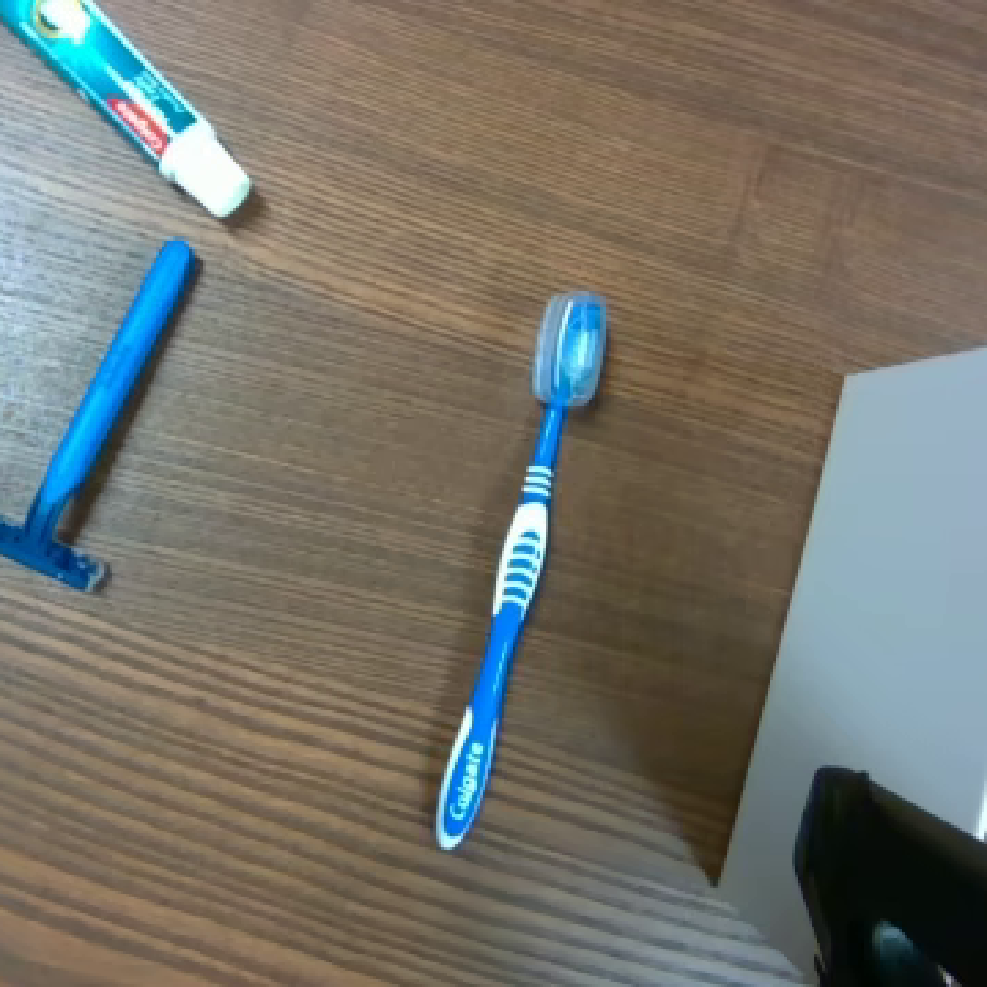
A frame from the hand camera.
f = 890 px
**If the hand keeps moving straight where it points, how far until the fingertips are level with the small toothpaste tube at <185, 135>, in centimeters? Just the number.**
21.8

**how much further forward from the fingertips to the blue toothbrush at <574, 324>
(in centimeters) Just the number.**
20.2

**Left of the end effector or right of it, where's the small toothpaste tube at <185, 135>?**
left

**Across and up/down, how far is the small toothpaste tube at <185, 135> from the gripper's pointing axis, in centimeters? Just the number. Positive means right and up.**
(-5.7, 5.2)

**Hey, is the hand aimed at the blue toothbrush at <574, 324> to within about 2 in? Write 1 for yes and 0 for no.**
0

